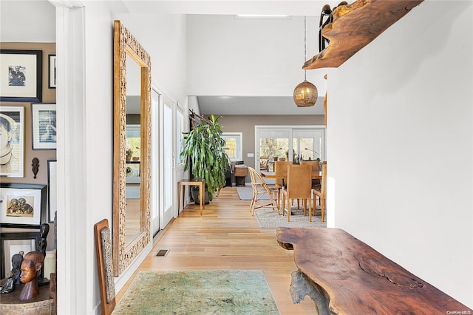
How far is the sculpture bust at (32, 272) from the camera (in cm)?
164.5
